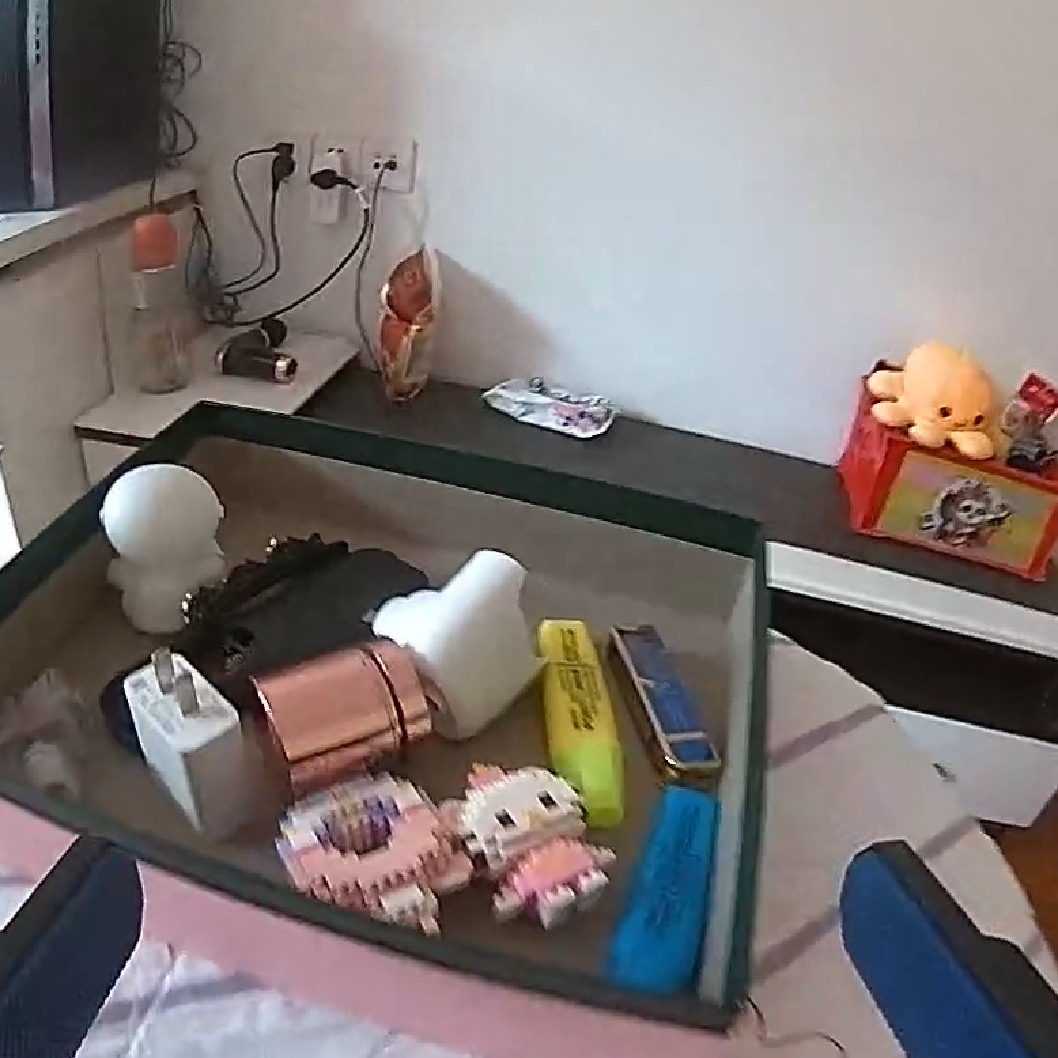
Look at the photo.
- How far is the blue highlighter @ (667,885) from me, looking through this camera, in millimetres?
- Around 251 millimetres
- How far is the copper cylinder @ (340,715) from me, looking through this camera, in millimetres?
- Around 263 millimetres
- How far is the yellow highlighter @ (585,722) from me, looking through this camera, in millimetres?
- Around 302 millimetres
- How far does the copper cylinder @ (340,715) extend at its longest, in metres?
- Around 0.053 metres
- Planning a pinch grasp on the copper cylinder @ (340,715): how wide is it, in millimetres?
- Around 37 millimetres
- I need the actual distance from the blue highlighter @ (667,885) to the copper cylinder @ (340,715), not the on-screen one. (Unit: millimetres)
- Around 117 millimetres
